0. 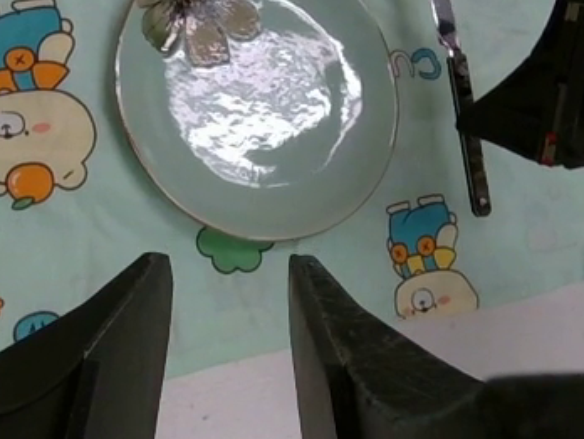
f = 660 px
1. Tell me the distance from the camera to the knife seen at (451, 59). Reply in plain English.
Roughly 0.481 m from the viewpoint.
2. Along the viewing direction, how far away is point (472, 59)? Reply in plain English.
Roughly 0.521 m.
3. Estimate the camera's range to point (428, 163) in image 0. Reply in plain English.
It's 0.491 m away.
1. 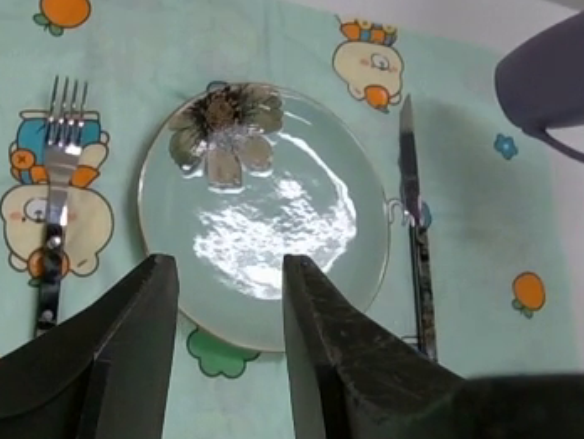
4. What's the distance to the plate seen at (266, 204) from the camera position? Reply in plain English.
Roughly 0.487 m.
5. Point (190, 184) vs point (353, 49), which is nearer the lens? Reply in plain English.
Point (190, 184) is the nearer one.
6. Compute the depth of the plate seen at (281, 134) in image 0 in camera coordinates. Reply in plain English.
Approximately 0.433 m.
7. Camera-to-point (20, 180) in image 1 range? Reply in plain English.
Estimated at 0.413 m.
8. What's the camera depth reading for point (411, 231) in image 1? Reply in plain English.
Roughly 0.544 m from the viewpoint.
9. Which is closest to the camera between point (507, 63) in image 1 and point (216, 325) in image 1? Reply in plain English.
Point (216, 325) in image 1 sits closer.
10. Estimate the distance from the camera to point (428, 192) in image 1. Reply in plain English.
Around 0.564 m.
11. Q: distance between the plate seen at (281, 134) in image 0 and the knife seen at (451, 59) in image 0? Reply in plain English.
The distance is about 0.146 m.
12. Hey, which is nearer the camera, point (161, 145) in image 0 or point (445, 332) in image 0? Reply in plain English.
I'd say point (161, 145) in image 0.
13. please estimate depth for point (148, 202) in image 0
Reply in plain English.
Maybe 0.390 m.
